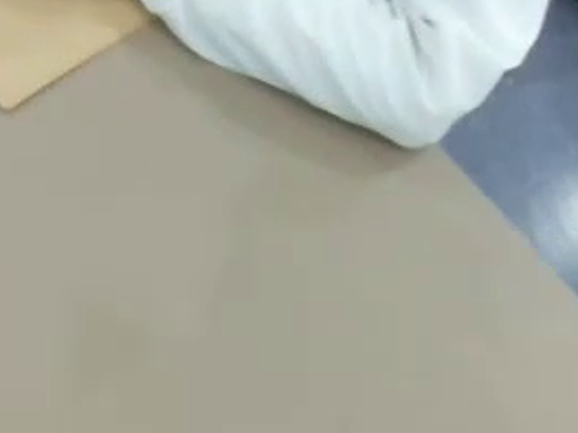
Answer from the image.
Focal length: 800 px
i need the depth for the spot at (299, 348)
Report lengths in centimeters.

~50.4 centimeters

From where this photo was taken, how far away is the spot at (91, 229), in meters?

~0.509 meters

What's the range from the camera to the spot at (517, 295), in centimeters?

~56.3 centimeters

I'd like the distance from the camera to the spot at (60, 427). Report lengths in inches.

~17.5 inches

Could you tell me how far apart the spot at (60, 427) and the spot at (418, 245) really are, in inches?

~10.8 inches

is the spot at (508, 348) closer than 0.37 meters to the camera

No

